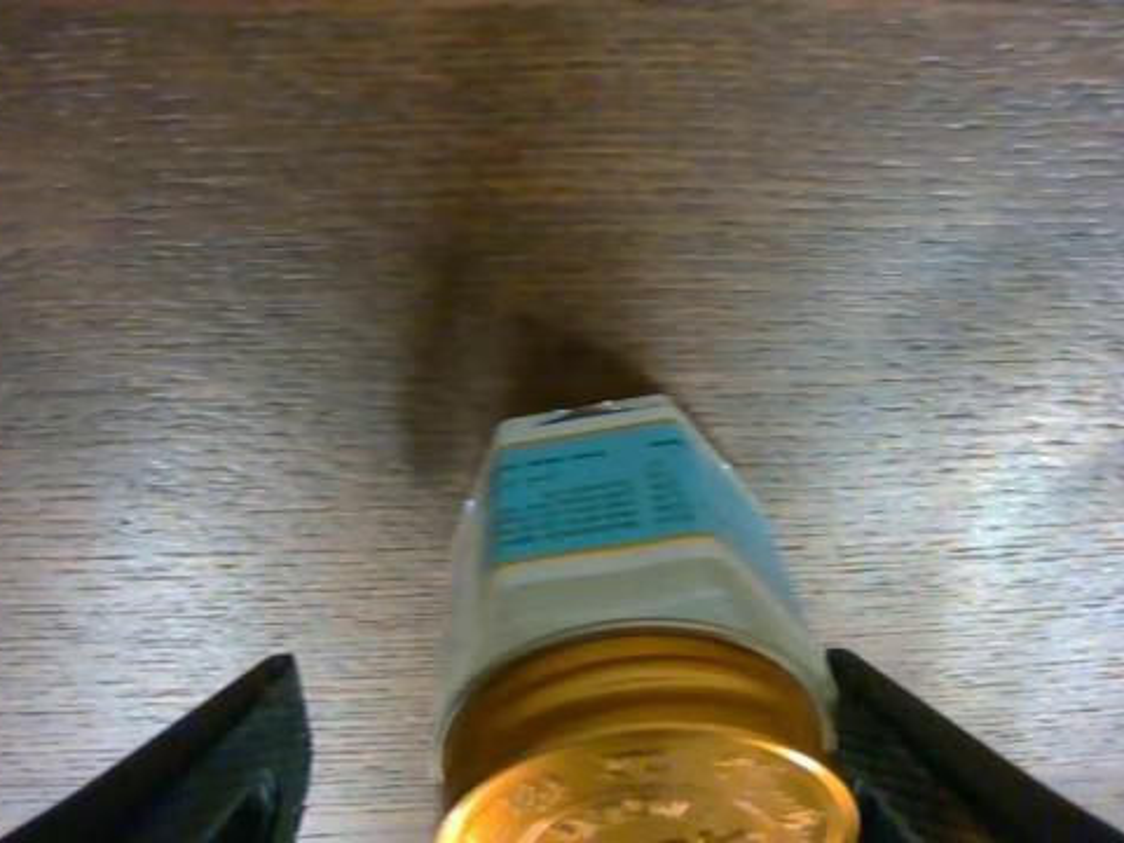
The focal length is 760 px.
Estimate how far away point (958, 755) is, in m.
0.07
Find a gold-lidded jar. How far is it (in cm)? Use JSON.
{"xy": [640, 736], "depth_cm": 6.1}
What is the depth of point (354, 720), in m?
0.14
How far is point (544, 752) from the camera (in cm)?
6.1
